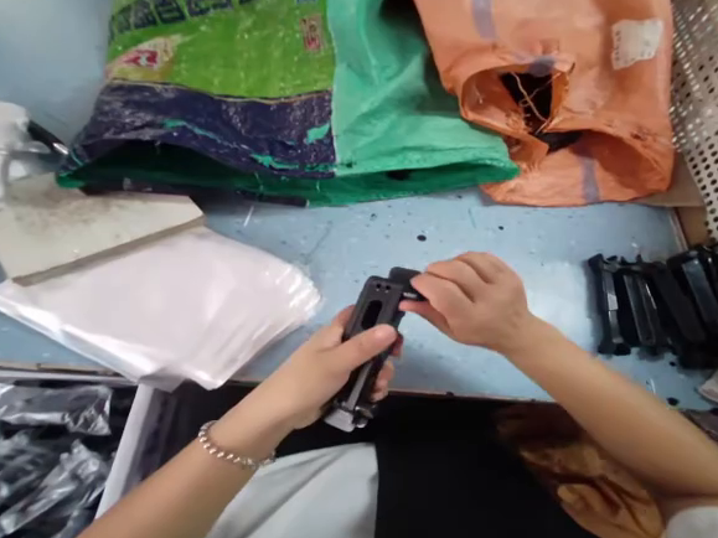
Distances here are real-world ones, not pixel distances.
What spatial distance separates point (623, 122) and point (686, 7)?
0.33 m

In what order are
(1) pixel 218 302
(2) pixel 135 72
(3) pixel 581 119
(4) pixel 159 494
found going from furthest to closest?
(3) pixel 581 119
(2) pixel 135 72
(1) pixel 218 302
(4) pixel 159 494

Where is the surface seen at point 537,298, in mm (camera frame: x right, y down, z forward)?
(227, 50, 483)

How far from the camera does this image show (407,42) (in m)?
0.52

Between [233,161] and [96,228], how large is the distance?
0.602 feet

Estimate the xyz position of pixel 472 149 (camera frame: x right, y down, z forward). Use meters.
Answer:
(0.140, -0.193, 0.465)

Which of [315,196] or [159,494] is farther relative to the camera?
[315,196]

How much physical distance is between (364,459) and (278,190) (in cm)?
41.8

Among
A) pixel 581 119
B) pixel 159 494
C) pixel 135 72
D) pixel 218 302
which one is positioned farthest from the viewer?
pixel 581 119

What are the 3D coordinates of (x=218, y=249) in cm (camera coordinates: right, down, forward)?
(-15.5, -2.9, 44.9)

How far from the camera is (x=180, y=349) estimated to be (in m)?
0.41

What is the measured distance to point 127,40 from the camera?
558mm

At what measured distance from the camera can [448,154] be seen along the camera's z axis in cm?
45.6

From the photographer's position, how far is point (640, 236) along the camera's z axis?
54.6 centimetres

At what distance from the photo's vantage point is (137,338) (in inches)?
16.01

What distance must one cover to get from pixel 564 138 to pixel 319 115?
391 millimetres

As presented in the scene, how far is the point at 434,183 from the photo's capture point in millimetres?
537

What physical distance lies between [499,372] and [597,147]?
0.49 metres

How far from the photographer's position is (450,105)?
537mm

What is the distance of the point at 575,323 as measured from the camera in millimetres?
475

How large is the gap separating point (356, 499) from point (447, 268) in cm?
30.6

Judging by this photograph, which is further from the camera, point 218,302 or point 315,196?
point 315,196

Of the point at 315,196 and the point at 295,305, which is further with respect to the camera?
the point at 315,196
